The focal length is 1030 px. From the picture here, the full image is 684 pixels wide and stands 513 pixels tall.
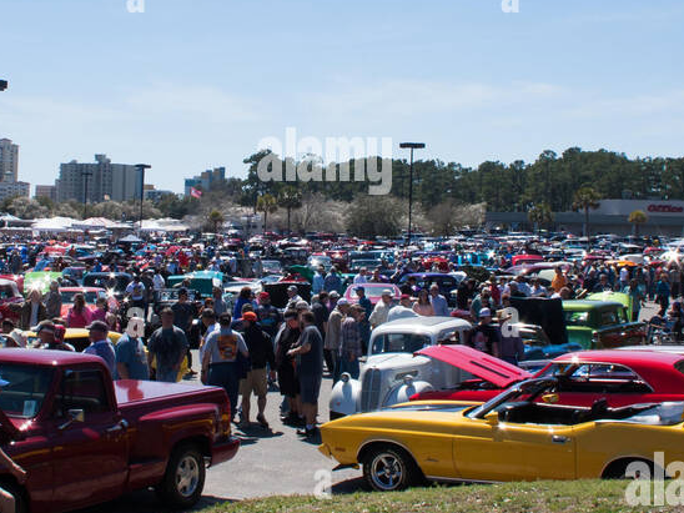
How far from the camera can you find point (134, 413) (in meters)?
9.66

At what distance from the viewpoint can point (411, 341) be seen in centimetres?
1641

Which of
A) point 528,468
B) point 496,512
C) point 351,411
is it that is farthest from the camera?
point 351,411

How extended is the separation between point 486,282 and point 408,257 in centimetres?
2296

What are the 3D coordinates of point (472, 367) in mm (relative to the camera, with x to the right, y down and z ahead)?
(1713, 1459, 13617)

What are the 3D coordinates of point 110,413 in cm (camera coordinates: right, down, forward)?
(-211, 143, 936)

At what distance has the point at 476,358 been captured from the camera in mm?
13896

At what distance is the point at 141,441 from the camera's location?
9553 millimetres

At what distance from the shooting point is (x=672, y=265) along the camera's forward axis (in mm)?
39669

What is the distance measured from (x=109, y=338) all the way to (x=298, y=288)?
13.2m

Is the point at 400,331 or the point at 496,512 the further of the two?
the point at 400,331

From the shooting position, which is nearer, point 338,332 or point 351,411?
point 351,411

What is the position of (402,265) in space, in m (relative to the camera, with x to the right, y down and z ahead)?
(2.63, 0.37, 45.03)

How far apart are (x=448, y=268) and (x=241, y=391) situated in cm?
2926

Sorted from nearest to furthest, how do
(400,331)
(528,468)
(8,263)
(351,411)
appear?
(528,468) < (351,411) < (400,331) < (8,263)

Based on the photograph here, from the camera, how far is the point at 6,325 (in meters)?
22.4

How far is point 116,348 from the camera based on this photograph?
525 inches

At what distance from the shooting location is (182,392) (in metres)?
10.6

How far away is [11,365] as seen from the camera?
926cm

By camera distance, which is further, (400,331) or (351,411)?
(400,331)

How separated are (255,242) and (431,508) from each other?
2492 inches

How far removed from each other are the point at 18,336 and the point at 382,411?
7.80m

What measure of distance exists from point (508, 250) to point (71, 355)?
58305mm
